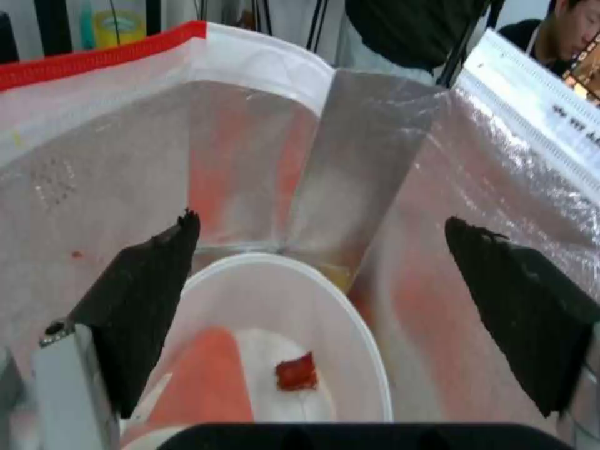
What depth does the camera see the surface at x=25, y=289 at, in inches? 5.7 inches from the camera.
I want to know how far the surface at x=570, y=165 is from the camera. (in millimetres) 190 millimetres.
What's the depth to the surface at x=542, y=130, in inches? It's about 7.8 inches away.
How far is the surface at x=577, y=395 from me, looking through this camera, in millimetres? Roughly 70 millimetres from the viewpoint.
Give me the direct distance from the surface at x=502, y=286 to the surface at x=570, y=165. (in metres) About 0.155 metres, straight-line.
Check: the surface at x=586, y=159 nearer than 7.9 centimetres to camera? No
